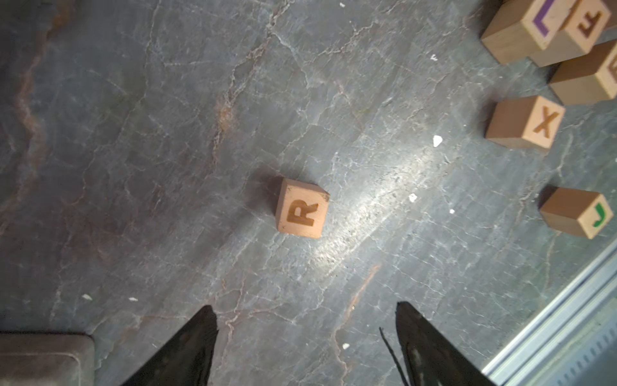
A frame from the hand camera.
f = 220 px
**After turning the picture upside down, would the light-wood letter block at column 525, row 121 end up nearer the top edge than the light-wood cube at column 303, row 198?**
no

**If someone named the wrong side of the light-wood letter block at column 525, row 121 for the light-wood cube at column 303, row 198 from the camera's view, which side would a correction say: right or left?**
left

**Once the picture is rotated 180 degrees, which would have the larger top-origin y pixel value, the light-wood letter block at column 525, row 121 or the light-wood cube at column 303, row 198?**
the light-wood letter block

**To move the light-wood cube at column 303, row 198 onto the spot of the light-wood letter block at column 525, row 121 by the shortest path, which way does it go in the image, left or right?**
right

